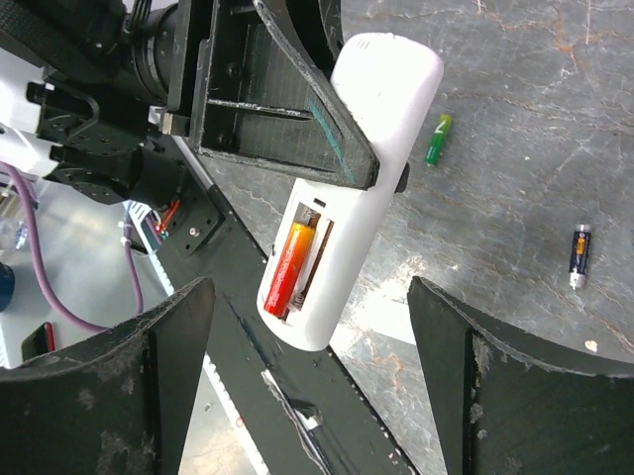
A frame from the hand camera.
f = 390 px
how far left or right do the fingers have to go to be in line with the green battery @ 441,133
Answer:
Something like 107 millimeters right.
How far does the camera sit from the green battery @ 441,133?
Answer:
I'd say 314 millimeters.
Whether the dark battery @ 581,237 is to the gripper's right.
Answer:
Yes
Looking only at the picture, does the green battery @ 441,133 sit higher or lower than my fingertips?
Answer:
The green battery @ 441,133 is higher in the picture.
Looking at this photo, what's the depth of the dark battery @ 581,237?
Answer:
I'd say 252 millimeters.
